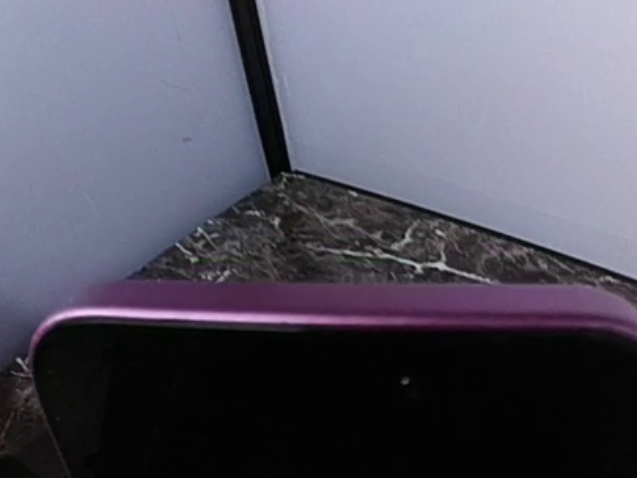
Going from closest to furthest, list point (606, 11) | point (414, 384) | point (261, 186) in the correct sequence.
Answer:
point (414, 384)
point (606, 11)
point (261, 186)

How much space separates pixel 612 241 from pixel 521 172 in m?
0.14

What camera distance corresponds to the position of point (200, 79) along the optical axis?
2.589 ft

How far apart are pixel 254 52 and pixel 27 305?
20.07 inches

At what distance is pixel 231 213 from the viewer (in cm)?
81.5

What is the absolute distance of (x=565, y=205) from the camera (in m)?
0.60

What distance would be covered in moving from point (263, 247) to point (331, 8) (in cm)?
34.0

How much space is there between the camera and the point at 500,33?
21.57 inches

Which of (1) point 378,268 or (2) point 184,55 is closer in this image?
(1) point 378,268

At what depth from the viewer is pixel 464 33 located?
1.903ft

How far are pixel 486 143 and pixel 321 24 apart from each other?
0.29 meters

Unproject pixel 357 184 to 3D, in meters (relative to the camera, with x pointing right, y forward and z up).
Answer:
(0.061, 0.842, 0.085)

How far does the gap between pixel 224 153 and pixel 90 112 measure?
0.25 metres

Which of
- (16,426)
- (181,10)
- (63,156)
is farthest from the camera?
(181,10)

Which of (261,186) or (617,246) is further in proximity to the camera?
(261,186)

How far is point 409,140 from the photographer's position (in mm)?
721

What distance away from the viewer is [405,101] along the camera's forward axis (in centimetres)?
69.2

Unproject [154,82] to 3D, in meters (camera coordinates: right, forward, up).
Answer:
(-0.236, 0.733, 0.226)

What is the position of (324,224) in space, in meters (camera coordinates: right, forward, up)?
(0.009, 0.746, 0.021)

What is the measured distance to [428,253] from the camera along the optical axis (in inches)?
25.69

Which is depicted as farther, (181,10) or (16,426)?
(181,10)

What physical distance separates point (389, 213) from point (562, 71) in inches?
12.28

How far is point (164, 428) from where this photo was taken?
0.06 metres
